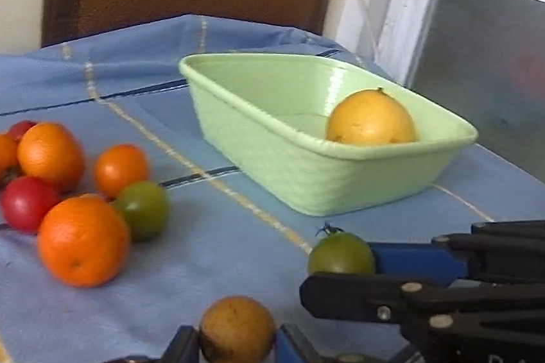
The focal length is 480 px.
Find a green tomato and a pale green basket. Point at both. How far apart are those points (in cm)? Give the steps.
Green tomato: pixel (141, 203), depth ≈ 21.5 cm
Pale green basket: pixel (248, 113), depth ≈ 25.5 cm
Gap in the image plane ≈ 7.1 cm
Depth gap = 25.5 − 21.5 = 4.0 cm
Total distance = √(gap in the image plane² + depth gap²) = √(7.1² + 4.0²) = 8.1 cm
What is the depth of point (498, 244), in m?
0.172
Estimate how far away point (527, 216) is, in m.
0.332
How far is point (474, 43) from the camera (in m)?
0.519
